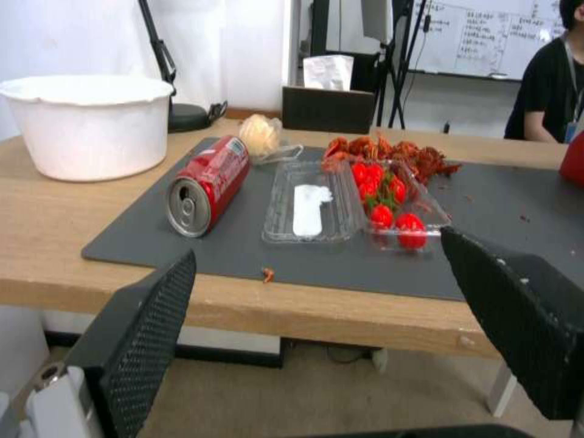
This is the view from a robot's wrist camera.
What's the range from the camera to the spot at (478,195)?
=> 19.4 inches.
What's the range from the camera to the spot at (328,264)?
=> 12.5 inches.
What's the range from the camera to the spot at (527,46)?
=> 90.8 inches.
